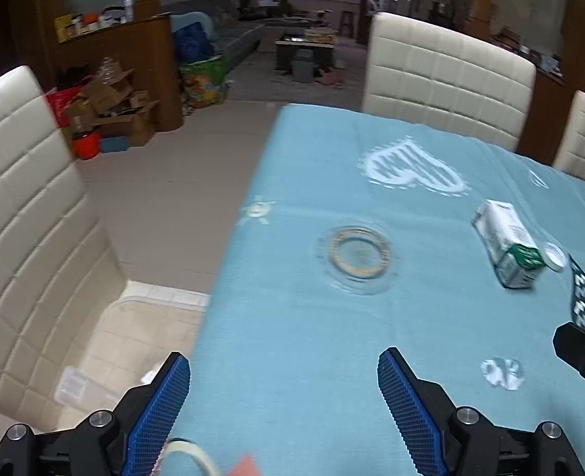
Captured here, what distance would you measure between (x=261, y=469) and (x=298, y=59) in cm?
317.6

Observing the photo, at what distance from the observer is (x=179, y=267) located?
4.034 feet

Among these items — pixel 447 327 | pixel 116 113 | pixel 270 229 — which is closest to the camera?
pixel 447 327

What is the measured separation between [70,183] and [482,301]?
574mm

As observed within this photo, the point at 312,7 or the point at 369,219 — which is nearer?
the point at 369,219

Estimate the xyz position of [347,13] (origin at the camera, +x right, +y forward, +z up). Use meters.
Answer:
(0.979, 4.559, 4.024)

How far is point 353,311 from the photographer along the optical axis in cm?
25.7

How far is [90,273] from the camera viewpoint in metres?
0.492

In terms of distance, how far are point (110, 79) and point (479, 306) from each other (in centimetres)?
217.0

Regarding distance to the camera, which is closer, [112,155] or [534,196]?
[534,196]

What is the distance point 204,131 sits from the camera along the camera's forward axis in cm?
204.4

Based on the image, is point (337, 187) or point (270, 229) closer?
point (270, 229)

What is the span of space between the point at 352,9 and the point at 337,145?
18.831 ft

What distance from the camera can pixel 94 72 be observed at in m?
1.631

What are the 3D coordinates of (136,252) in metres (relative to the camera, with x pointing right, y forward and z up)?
(-0.685, 1.275, -0.050)

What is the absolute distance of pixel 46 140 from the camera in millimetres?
345

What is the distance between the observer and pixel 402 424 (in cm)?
8.3

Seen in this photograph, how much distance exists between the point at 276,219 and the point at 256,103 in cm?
237.1

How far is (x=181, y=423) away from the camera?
18.6cm

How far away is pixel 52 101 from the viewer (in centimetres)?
152.9

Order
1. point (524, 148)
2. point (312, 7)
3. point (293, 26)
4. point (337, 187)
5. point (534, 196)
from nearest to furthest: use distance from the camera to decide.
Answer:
point (337, 187) → point (534, 196) → point (524, 148) → point (293, 26) → point (312, 7)

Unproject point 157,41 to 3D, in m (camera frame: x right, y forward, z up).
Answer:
(-0.829, 1.604, 1.275)

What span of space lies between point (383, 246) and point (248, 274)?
0.135 m
